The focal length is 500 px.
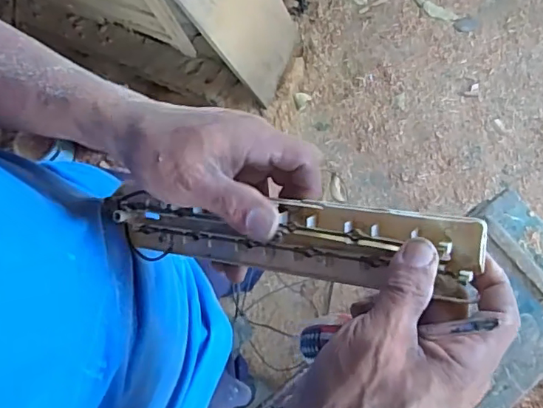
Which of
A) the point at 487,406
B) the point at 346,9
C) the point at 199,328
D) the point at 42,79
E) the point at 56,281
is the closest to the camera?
the point at 56,281

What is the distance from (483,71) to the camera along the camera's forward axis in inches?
55.84

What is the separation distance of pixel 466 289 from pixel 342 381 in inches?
3.29

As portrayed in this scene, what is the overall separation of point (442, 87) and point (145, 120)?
1.30m

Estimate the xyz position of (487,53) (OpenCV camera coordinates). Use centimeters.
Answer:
(65.2, -45.3, 142.1)

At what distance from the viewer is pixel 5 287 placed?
0.883 feet

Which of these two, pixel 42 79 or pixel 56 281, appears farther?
pixel 42 79

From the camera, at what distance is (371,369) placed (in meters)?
0.23

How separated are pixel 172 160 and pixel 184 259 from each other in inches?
7.25

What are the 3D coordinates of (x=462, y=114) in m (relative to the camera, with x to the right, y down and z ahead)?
(0.564, -0.264, 1.411)

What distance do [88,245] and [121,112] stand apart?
0.270 ft

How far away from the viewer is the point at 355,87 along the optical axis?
4.858 feet

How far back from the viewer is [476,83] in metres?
1.42

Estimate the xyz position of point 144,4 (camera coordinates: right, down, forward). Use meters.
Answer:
(-0.286, -0.457, 1.163)

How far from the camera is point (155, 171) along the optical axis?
0.982ft

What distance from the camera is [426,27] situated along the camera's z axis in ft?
4.82

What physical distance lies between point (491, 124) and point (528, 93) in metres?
0.15

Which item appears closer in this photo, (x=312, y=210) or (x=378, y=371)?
(x=378, y=371)

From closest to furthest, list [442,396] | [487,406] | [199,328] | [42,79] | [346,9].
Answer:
[442,396]
[42,79]
[199,328]
[487,406]
[346,9]

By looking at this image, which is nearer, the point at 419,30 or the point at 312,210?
the point at 312,210

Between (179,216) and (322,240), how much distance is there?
106 mm

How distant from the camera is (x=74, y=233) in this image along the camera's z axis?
12.57 inches

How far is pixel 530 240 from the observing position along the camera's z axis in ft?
2.79
